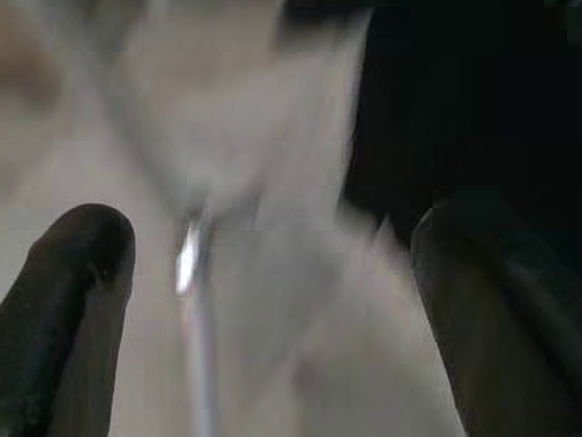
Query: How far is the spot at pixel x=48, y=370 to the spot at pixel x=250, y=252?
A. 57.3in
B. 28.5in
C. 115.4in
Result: B
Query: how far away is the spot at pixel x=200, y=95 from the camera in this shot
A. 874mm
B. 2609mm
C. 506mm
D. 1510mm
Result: A
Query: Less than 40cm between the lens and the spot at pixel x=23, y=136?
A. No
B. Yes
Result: A
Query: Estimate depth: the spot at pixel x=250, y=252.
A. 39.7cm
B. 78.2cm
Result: B
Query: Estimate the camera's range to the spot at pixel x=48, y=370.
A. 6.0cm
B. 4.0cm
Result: A
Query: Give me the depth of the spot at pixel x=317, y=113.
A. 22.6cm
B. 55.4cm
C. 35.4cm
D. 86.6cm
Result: D
